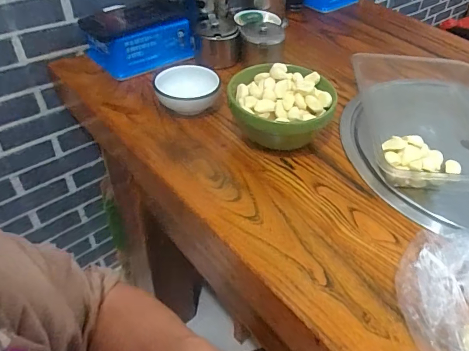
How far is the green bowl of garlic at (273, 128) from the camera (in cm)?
55.7
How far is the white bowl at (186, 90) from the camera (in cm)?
59.4
